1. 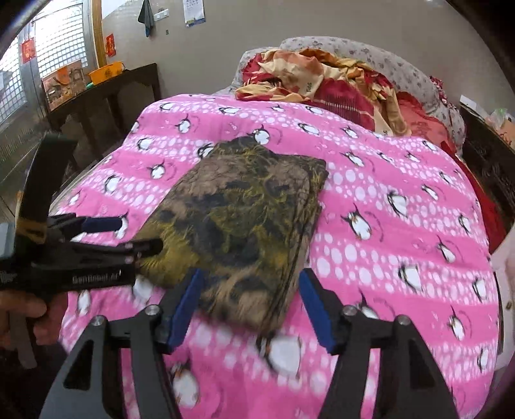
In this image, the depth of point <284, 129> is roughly 37.0 centimetres.
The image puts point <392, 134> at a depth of 58.1 centimetres.
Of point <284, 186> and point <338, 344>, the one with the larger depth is point <284, 186>.
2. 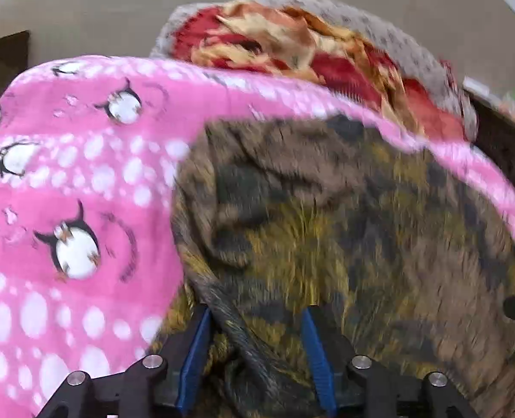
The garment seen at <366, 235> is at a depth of 18.1 centimetres.
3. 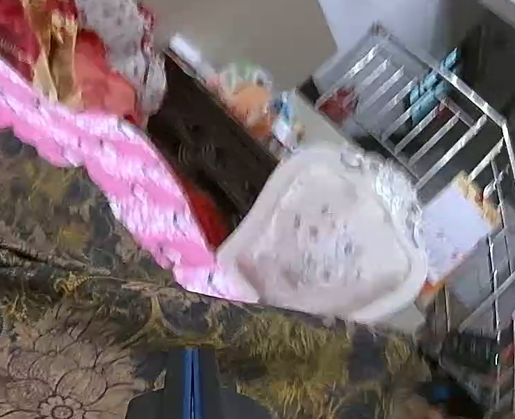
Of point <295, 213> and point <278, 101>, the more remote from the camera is point <278, 101>.
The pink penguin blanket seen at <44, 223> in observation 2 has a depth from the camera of 13.5 centimetres.
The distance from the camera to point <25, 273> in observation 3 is 31.5 centimetres.
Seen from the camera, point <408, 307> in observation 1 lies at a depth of 18.2 centimetres.
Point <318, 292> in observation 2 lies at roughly 14.6 centimetres from the camera.
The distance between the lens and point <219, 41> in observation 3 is 207.3 centimetres.
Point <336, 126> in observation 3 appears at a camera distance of 274.4 centimetres.
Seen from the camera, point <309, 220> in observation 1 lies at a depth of 25.5 centimetres.
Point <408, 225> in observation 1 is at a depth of 26.2 centimetres.
